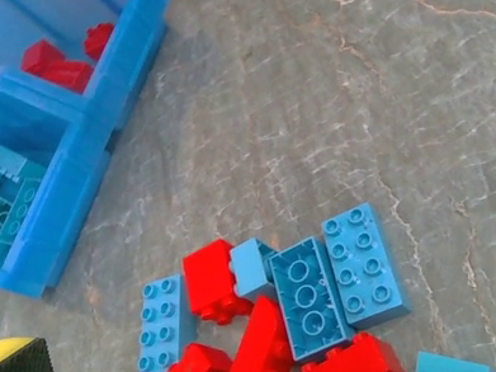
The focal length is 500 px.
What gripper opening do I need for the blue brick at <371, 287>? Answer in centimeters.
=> About 3.1 cm.
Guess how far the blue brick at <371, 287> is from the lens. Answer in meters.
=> About 0.268 m.
